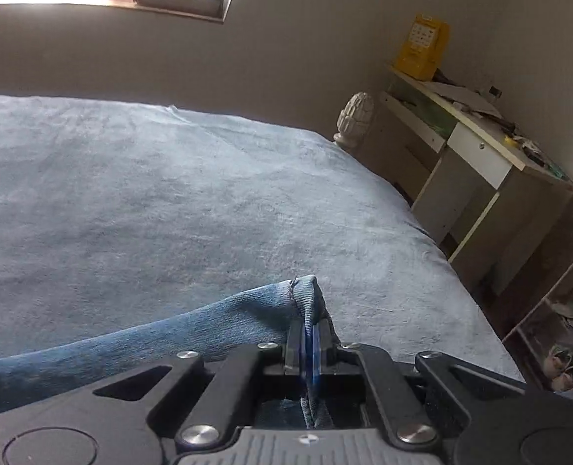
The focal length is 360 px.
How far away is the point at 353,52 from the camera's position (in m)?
1.383

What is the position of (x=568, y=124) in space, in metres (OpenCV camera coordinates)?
(1.097, -0.437, 1.089)

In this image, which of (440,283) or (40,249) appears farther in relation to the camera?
(440,283)

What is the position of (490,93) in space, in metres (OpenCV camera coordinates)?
(0.892, -0.627, 1.370)

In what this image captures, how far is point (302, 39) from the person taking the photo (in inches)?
51.80

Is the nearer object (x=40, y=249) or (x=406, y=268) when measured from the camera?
(x=40, y=249)

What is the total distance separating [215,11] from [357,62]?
629 millimetres

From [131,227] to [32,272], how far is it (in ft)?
0.468

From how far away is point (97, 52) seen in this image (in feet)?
3.746

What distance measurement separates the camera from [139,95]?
130.0 centimetres

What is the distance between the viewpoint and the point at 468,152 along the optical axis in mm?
1093

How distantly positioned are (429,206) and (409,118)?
35.4 centimetres

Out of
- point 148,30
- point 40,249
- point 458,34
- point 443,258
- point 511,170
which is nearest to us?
point 40,249

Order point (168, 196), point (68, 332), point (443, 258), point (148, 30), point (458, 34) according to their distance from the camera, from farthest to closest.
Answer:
point (458, 34)
point (148, 30)
point (443, 258)
point (168, 196)
point (68, 332)

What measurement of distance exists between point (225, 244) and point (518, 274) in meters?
1.262

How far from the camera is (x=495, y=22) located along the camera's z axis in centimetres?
135.9

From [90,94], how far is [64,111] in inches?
29.71

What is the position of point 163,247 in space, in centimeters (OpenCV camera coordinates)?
(-14.9, 1.8, 43.0)

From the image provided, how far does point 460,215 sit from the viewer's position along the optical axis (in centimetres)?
128.2

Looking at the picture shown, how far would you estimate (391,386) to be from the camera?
0.072m

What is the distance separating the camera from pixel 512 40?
130.8 centimetres

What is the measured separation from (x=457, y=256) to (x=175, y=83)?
4.039 feet

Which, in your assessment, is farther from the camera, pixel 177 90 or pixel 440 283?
pixel 177 90
